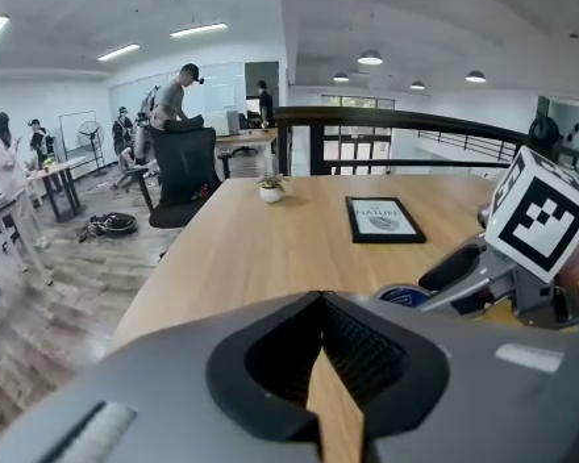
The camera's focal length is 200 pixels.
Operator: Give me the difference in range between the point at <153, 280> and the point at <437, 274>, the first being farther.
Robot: 11.2 cm
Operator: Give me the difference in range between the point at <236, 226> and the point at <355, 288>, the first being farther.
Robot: 17.1 cm
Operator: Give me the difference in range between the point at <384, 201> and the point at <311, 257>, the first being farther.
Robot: 13.7 cm
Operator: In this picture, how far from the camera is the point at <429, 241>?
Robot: 35.1 cm
